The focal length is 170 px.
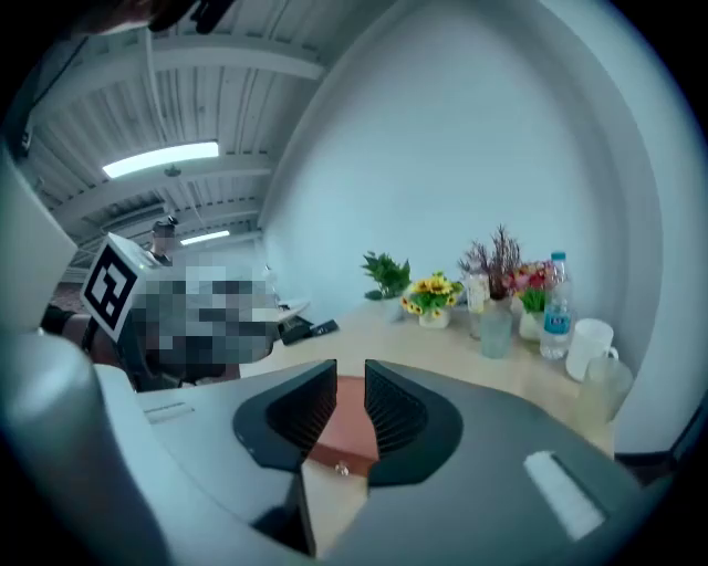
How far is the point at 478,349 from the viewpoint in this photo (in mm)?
352

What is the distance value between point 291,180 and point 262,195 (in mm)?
1641

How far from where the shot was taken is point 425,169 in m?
0.771

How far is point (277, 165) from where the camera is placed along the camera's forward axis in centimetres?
210.9

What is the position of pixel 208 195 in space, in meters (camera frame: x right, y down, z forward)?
(-3.048, -1.771, 2.618)

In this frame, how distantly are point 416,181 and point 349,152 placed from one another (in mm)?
683

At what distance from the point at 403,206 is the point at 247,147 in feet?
8.503

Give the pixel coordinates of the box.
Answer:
(345,433)

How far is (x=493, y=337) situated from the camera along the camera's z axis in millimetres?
300

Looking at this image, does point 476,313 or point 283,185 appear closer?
point 476,313

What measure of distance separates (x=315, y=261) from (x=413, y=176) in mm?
1498

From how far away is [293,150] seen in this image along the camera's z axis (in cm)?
181.4

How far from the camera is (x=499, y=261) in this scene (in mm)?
380

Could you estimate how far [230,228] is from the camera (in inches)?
160.85

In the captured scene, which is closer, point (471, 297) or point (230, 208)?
point (471, 297)

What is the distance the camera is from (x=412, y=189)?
2.865 ft

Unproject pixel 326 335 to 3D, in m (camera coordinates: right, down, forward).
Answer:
(-0.116, 0.244, 0.695)

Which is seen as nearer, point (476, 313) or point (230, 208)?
point (476, 313)
